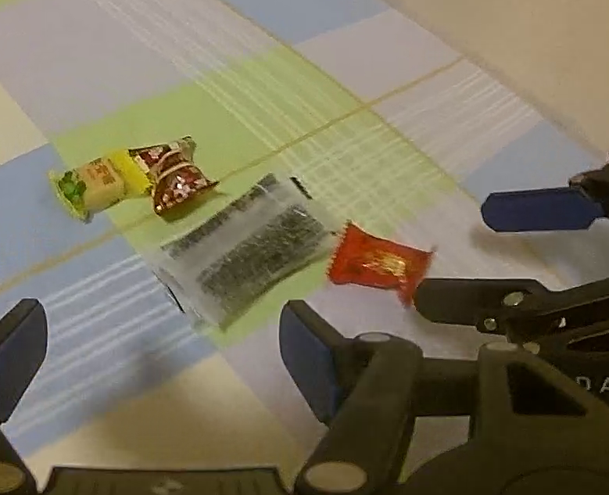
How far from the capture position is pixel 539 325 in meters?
0.184

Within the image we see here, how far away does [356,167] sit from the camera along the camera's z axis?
0.328 m

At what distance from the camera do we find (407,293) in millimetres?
274

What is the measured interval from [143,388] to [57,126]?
160 millimetres

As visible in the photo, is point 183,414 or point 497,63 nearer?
point 183,414

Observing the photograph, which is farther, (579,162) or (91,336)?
(579,162)

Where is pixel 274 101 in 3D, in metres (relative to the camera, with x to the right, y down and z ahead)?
(-0.017, -0.088, 0.345)

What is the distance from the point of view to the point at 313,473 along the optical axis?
0.223ft

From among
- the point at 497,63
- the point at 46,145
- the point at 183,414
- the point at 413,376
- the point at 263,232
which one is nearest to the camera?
the point at 413,376

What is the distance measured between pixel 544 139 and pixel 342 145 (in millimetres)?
157

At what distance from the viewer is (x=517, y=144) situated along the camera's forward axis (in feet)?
1.224

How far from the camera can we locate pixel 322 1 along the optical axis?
0.423 meters

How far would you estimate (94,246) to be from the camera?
0.262 m

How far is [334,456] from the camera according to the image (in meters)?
0.072

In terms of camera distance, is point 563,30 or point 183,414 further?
point 563,30

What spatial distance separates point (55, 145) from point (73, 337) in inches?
4.53

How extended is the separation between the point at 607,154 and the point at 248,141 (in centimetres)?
26.2

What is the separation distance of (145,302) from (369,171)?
5.78 inches

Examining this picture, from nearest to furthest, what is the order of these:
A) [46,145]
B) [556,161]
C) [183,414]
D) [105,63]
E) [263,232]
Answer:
1. [183,414]
2. [263,232]
3. [46,145]
4. [105,63]
5. [556,161]

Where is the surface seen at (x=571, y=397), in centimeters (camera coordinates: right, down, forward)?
(4.3, 2.4, 8.3)

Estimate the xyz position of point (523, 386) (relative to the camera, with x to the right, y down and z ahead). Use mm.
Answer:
(38, 24, 93)

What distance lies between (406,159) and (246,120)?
9.8 centimetres

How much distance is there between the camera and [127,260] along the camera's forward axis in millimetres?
262
